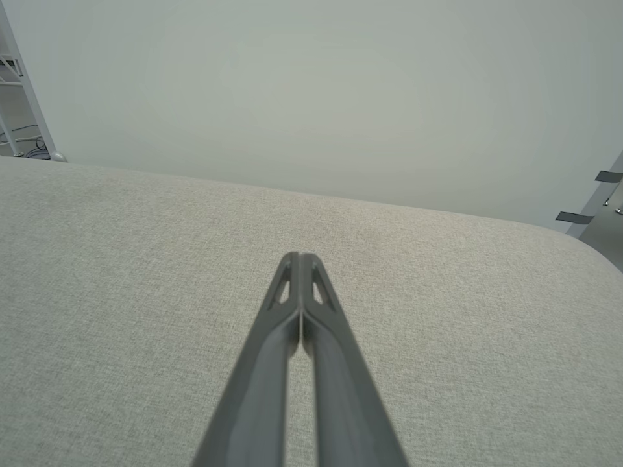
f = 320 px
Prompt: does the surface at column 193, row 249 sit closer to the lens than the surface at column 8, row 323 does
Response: No.

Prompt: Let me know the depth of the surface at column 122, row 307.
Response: 25.4 centimetres.

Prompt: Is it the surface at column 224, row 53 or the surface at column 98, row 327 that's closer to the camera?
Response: The surface at column 98, row 327.

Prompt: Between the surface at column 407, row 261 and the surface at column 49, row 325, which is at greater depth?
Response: The surface at column 407, row 261.

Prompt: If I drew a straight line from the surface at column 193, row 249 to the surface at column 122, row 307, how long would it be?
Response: 8.7 centimetres.

